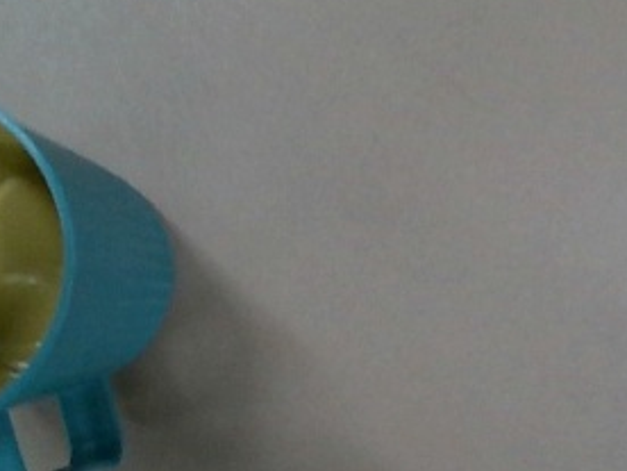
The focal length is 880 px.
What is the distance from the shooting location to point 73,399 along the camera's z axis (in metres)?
0.280

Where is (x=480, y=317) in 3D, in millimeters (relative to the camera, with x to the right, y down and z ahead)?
(57, 28, 296)

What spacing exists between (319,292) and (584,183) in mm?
98

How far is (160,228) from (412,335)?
0.092 meters

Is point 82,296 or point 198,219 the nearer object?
point 82,296

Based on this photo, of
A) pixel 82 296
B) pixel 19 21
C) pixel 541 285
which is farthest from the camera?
pixel 19 21

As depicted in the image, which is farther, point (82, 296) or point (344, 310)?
point (344, 310)

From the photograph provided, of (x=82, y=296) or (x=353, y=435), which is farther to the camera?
(x=353, y=435)

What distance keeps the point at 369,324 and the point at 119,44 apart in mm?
128

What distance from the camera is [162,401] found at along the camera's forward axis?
1.007 ft

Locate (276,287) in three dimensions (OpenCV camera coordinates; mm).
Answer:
(-12, 18, 305)

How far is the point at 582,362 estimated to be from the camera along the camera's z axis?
0.952 feet

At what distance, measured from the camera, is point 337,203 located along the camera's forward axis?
30.5cm

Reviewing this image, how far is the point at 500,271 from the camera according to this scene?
296 mm

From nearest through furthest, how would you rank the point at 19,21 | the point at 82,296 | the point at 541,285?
the point at 82,296 < the point at 541,285 < the point at 19,21

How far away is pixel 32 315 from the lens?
0.307 metres

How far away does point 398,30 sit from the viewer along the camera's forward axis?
30.7cm

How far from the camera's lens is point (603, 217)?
11.55 inches

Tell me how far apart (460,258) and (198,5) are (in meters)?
0.124

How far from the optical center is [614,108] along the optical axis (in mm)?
296

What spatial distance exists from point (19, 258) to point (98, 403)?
0.193 ft

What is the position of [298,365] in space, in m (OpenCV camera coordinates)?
(-0.005, 0.044, 0.302)

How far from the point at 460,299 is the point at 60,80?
0.156m
